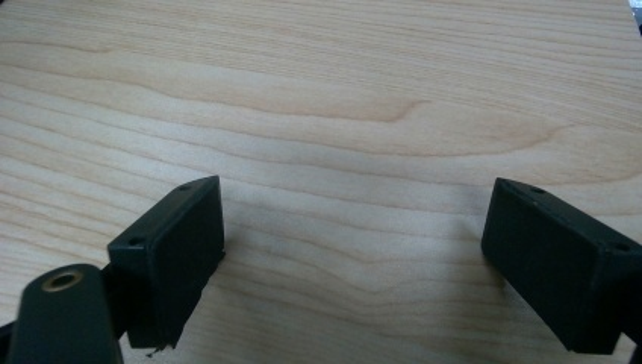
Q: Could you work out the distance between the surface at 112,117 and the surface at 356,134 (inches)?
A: 3.7
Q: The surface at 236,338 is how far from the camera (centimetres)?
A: 8.9
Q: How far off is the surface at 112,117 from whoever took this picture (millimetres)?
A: 125
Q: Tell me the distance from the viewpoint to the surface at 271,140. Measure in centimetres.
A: 12.0
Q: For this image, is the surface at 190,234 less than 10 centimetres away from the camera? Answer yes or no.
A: yes
